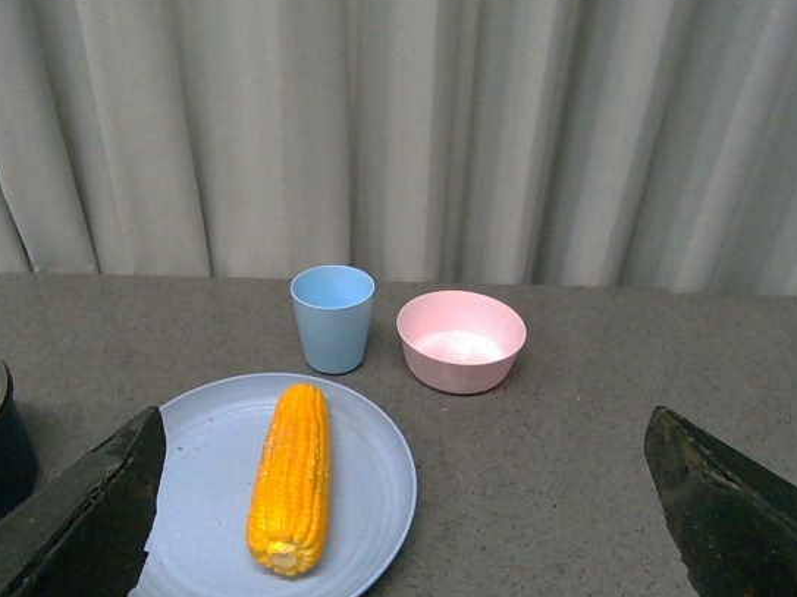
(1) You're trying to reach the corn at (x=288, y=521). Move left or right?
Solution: Left
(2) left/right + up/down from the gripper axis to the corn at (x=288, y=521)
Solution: Left: 4.3 centimeters, down: 23.1 centimeters
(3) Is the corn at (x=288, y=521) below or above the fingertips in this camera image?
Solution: Below
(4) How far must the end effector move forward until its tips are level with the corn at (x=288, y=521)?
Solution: Roughly 16.1 centimeters
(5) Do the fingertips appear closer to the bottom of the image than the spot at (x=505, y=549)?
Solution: No
